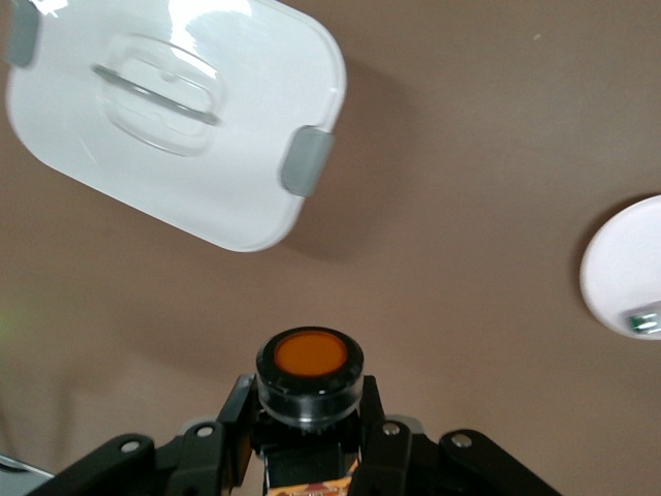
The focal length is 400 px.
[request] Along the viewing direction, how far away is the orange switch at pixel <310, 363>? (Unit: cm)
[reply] ~12.7 centimetres
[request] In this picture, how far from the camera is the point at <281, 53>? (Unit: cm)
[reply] ~36.2 centimetres
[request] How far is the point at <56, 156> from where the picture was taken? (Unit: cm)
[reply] ~42.6 centimetres
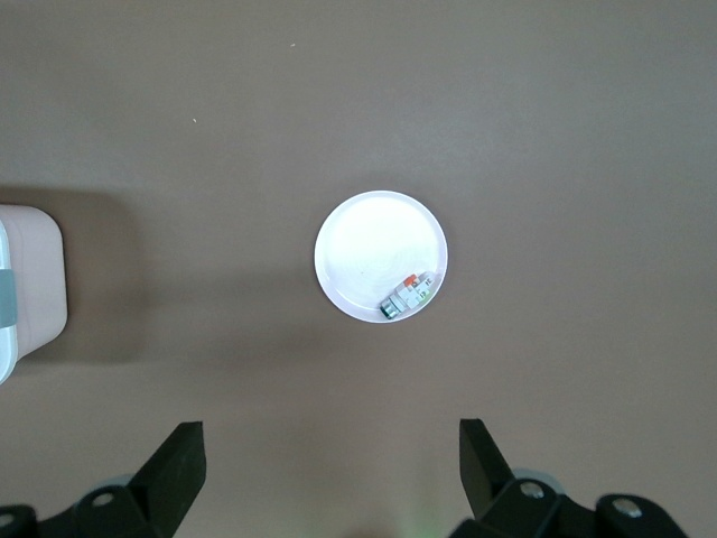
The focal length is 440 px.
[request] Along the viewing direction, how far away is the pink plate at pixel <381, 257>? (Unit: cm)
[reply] ~61.2 centimetres
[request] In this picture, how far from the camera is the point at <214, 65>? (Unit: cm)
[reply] ~57.9 centimetres
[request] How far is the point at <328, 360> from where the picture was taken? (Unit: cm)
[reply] ~63.9 centimetres
